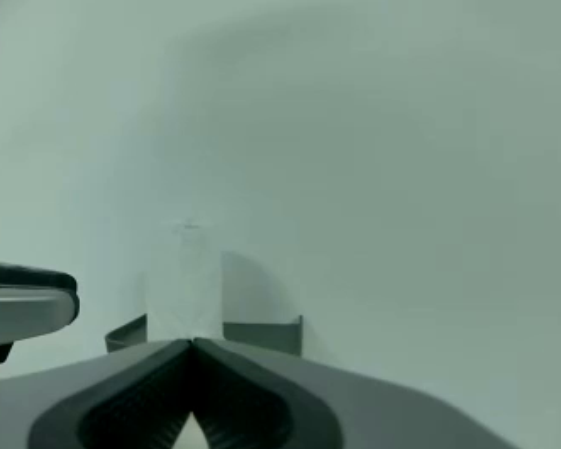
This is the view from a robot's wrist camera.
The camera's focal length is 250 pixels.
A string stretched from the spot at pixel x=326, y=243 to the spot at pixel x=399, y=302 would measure 89 millimetres.
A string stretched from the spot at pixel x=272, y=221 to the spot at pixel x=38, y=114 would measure 440 millimetres.
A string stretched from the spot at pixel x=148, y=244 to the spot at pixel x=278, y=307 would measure 160 millimetres.
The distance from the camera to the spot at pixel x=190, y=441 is 252 millimetres.
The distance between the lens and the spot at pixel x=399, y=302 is 243 millimetres.
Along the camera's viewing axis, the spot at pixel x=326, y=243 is 249 millimetres out.
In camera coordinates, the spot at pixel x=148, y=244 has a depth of 265 millimetres.
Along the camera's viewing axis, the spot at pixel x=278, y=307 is 250 millimetres out.
